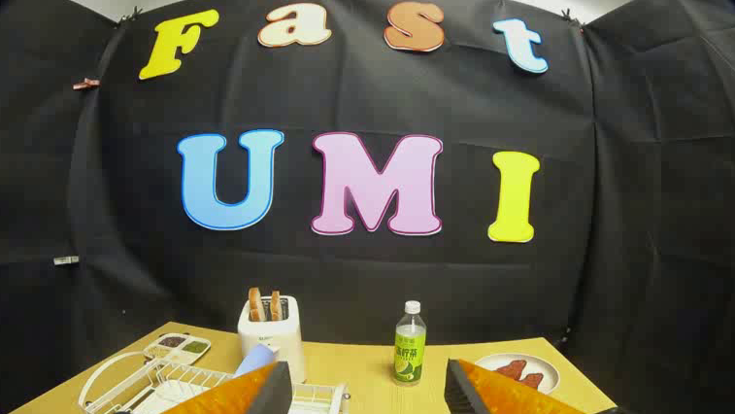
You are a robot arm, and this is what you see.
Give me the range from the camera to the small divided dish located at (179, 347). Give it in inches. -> 24.0 inches
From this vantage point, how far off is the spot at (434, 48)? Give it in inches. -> 33.5 inches
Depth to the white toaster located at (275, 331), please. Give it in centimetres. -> 51.9 centimetres
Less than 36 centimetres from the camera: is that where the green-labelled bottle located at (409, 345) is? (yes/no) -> no
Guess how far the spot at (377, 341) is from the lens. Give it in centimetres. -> 83.3 centimetres
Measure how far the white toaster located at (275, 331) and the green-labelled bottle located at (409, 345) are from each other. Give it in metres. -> 0.253 metres
